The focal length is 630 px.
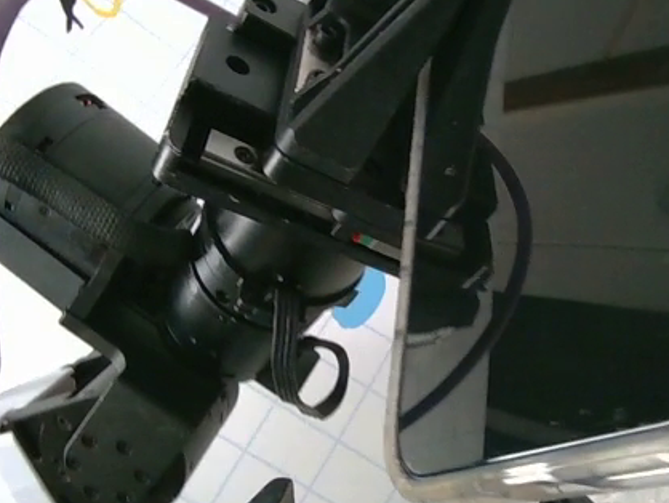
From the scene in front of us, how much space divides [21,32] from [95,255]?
0.635 meters

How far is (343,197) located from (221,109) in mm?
40

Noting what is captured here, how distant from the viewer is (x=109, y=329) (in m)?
0.248

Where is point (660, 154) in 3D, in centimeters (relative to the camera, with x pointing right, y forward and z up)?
(4.0, 7.4, 1.2)

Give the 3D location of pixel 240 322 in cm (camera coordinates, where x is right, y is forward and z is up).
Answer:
(-3.2, 22.0, -2.5)

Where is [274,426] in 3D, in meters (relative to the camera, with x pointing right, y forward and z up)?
(-0.068, 0.728, -0.203)

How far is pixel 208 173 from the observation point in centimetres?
16.6

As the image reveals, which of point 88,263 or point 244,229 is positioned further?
point 88,263

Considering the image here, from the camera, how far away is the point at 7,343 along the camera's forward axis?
0.695 m

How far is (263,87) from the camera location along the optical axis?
174 mm

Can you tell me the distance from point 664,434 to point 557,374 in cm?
1.9

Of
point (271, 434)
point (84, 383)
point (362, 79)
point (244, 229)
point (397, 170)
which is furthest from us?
point (271, 434)

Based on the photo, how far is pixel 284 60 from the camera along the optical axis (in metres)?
0.184

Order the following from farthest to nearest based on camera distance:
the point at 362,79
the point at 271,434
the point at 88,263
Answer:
the point at 271,434 → the point at 88,263 → the point at 362,79

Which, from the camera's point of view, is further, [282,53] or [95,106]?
[95,106]

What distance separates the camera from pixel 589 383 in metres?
0.071

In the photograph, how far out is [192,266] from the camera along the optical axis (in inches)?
8.86

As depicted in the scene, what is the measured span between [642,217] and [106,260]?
0.196 meters

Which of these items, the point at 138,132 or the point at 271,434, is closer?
the point at 138,132

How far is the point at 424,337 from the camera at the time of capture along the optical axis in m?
0.109

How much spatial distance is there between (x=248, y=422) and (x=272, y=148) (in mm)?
614

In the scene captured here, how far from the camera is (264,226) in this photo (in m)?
0.189
